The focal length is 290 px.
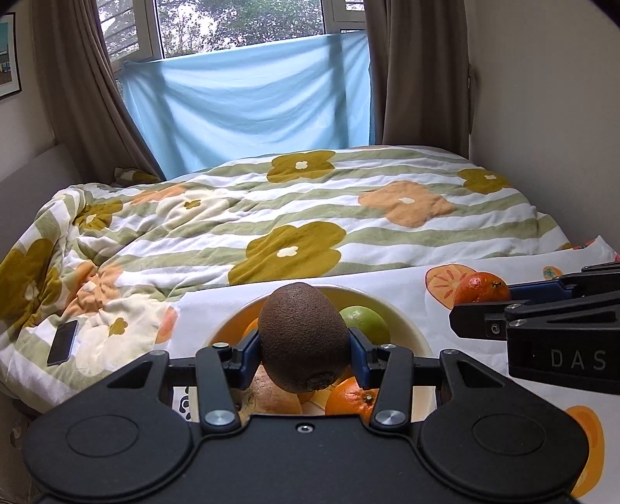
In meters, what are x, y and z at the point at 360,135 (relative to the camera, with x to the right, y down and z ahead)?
(0.305, -0.737, 1.449)

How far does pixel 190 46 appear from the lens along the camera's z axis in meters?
1.059

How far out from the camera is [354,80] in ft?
4.130

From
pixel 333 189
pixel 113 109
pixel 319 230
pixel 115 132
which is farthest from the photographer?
pixel 115 132

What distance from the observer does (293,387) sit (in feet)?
0.428

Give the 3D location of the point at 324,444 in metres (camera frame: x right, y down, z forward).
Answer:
(0.004, 0.038, 0.055)

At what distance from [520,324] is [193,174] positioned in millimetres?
1301

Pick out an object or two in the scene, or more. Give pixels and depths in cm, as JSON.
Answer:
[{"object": "bowl", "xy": [407, 323], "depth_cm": 23.9}]

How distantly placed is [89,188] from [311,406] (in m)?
1.410

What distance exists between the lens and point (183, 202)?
0.948 m

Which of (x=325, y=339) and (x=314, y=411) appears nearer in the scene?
(x=325, y=339)

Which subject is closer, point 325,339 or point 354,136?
point 325,339

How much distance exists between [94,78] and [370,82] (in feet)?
4.660

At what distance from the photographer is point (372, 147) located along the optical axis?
1.174 m

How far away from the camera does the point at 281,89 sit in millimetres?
1260

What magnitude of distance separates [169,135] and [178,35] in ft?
1.881

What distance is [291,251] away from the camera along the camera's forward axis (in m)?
0.687

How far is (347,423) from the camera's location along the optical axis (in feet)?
0.203
